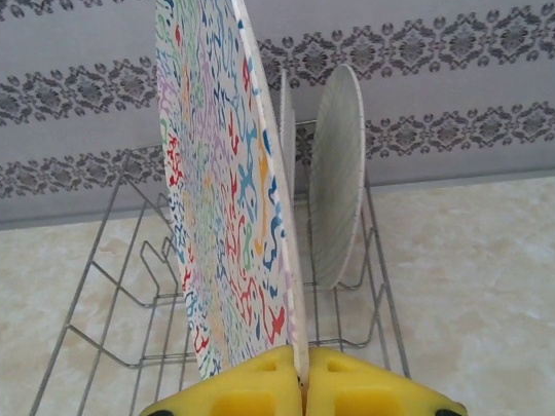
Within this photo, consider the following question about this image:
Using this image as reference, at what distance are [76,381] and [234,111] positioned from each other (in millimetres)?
487

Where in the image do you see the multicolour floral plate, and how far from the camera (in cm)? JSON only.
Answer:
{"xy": [226, 169], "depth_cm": 15.3}

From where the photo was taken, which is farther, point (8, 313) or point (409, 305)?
point (8, 313)

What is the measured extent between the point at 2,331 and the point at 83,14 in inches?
16.69

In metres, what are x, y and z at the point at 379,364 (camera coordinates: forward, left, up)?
(0.436, -0.113, -0.172)

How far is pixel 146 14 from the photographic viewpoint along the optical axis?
18.46 inches

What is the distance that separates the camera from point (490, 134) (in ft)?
1.862

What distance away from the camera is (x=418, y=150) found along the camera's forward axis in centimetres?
59.4

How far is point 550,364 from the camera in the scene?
0.401 meters

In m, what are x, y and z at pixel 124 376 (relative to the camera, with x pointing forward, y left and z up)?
(0.481, 0.180, -0.200)

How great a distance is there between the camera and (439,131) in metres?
0.569

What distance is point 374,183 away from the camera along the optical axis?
0.640 m

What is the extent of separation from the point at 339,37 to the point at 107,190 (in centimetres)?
44.0

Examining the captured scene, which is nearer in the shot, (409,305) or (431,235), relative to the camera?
(409,305)

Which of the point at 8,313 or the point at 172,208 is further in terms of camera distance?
the point at 8,313

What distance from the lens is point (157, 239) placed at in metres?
0.621

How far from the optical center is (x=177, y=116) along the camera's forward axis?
239mm

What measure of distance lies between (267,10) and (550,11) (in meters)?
0.321
